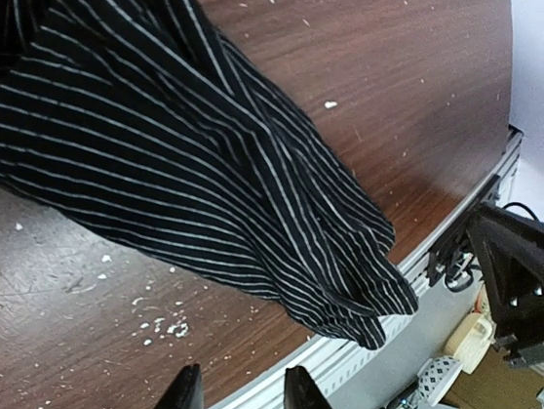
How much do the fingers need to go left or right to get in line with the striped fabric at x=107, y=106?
Left 5.0cm
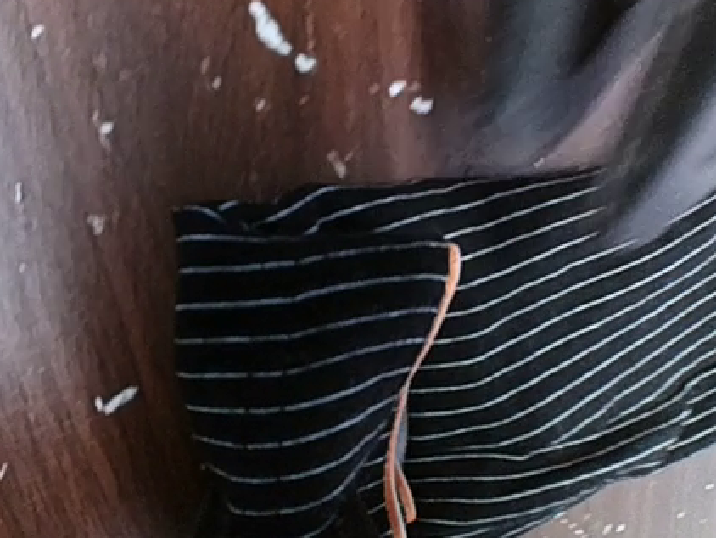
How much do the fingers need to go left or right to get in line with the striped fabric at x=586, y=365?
Right 7.9cm
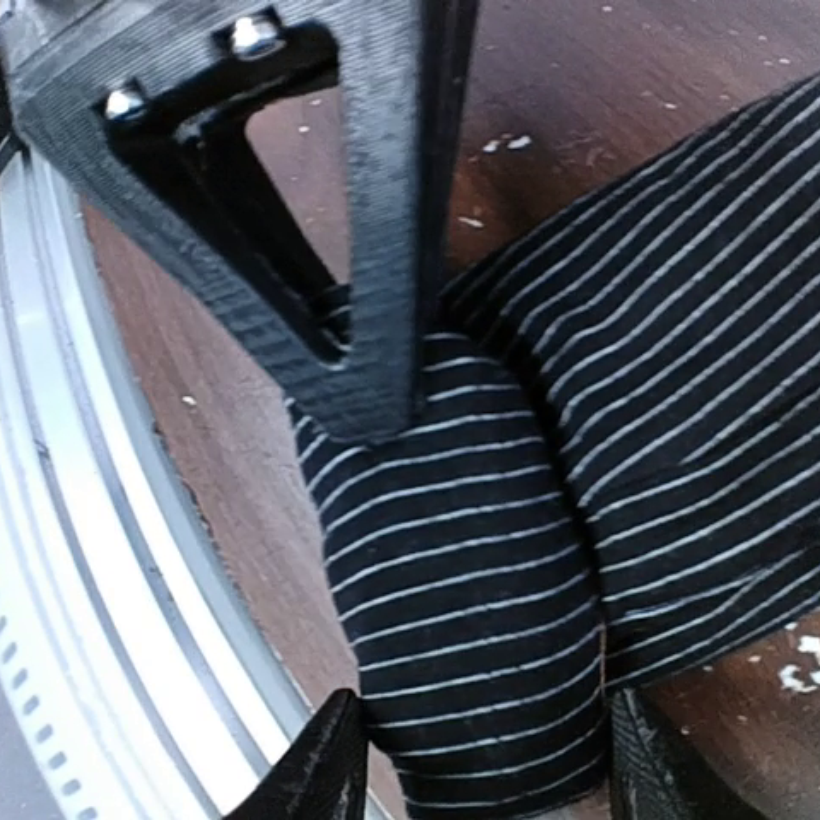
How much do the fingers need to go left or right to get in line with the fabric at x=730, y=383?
Right 4.1cm
